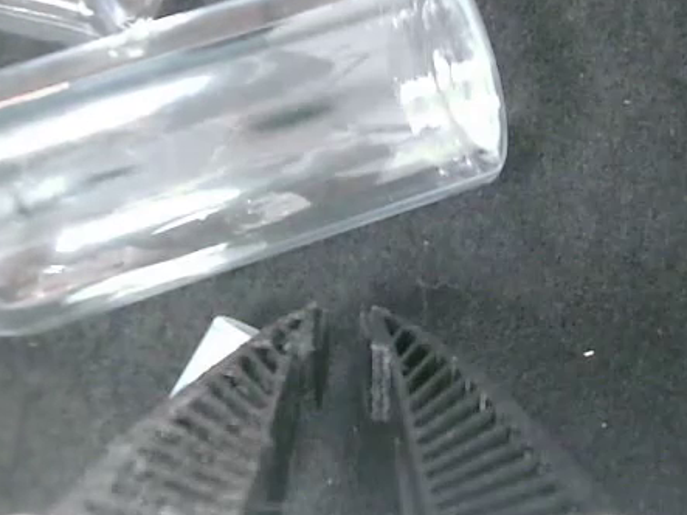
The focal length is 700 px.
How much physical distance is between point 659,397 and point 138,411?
102 mm

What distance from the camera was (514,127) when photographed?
0.138 meters

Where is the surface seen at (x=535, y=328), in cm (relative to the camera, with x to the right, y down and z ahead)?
(3.8, 1.4, 13.8)

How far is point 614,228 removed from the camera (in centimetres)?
13.8

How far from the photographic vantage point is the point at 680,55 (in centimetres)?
13.8

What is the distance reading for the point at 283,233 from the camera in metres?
0.133

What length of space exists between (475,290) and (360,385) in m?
0.029

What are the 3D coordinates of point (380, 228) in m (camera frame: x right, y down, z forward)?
(0.007, -0.006, 0.138)

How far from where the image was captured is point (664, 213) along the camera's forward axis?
138mm

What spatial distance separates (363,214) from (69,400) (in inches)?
2.59

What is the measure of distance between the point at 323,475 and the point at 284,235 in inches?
1.84

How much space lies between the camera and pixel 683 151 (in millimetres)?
138

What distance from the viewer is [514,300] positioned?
13.8 centimetres

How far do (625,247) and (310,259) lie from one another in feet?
0.206

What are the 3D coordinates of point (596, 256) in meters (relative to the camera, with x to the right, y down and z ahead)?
(0.050, 0.000, 0.138)

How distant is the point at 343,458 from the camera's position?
138 millimetres

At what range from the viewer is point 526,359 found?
0.453 feet

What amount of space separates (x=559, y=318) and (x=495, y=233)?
21mm
